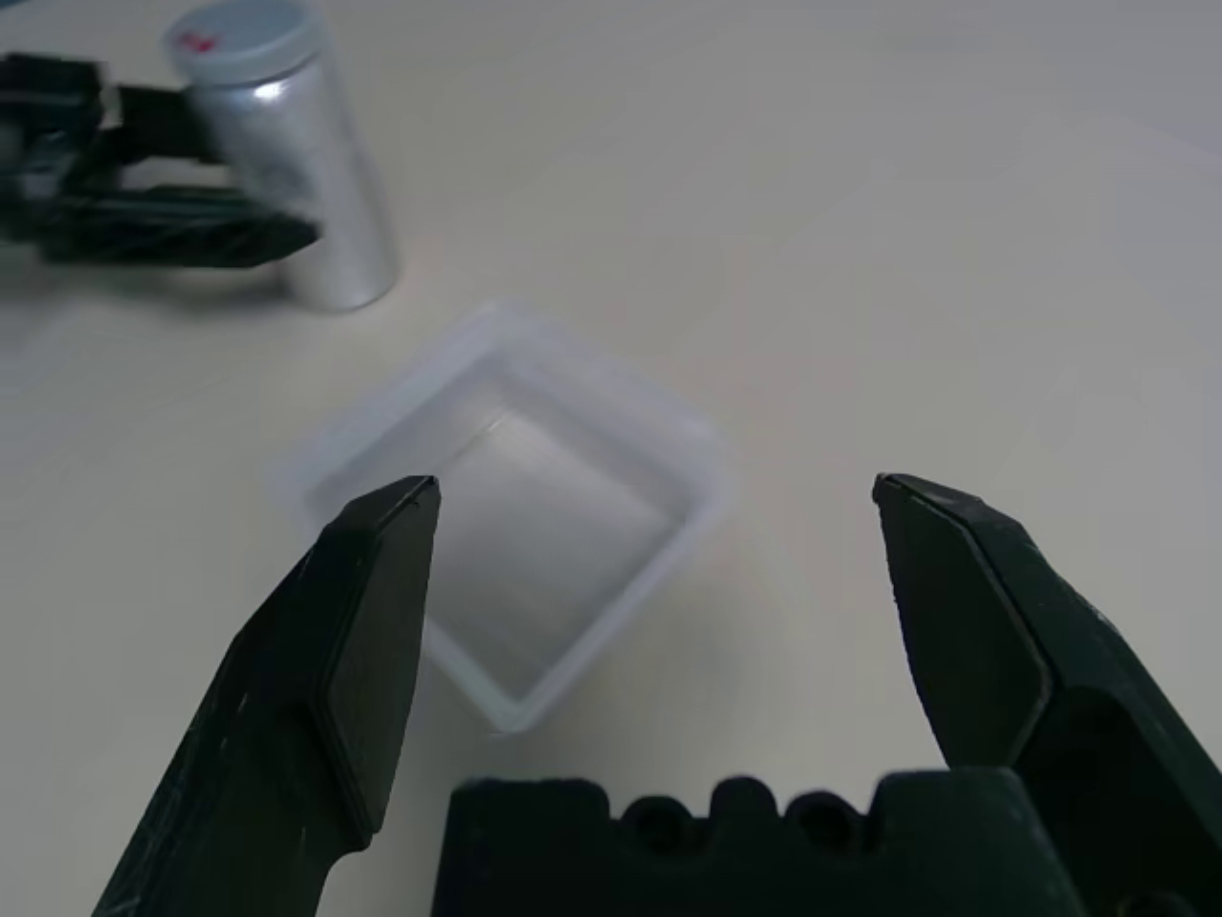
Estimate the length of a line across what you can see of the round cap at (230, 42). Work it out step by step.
True span ≈ 5.2 cm
Opposite edges: (169, 49), (319, 33)
Span in the image = √((319 − 169)² + (49 − 33)²) = 151 px
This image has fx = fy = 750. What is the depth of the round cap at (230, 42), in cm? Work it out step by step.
Distance = focal length × true span ÷ span in the image = 750 × 5.2 ÷ 151 = 25.8 cm
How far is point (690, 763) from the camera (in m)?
0.210
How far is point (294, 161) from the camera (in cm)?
29.4
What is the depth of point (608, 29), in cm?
52.3
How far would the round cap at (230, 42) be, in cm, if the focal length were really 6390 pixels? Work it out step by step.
Distance = focal length × true span ÷ span in the image = 6390 × 5.2 ÷ 151 = 220.1 cm
